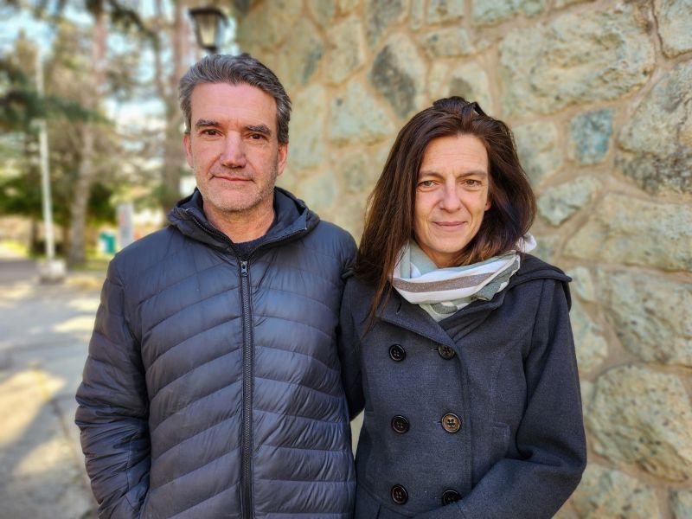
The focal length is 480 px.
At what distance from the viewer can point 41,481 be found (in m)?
3.30

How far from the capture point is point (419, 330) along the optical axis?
134 centimetres

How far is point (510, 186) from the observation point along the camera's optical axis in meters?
1.47

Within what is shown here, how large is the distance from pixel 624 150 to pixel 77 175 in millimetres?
20863

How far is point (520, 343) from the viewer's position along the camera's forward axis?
4.19 ft

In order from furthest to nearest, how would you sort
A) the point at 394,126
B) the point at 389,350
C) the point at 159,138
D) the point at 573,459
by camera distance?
the point at 159,138
the point at 394,126
the point at 389,350
the point at 573,459

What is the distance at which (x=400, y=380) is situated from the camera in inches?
53.8

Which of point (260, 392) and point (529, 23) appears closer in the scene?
point (260, 392)

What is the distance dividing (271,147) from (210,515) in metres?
1.10

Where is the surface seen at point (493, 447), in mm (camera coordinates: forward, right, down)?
(1271, 387, 494)

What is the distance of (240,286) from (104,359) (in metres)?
0.45

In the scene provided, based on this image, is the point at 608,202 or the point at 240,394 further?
the point at 608,202

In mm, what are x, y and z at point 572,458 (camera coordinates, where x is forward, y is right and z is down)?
(1202, 562, 495)

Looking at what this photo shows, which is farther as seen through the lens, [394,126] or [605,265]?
[394,126]

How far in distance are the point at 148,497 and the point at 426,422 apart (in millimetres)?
833

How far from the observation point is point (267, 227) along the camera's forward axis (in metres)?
1.62

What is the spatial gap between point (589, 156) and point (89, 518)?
3.36 meters

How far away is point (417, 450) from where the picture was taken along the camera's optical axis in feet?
4.35

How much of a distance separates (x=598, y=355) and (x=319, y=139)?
2.02 meters

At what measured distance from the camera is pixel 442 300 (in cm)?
133

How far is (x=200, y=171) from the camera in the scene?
152cm

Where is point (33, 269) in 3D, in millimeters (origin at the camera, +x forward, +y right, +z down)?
(19312, -12475, 397)

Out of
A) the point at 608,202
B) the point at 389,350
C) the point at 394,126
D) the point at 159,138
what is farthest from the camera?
the point at 159,138
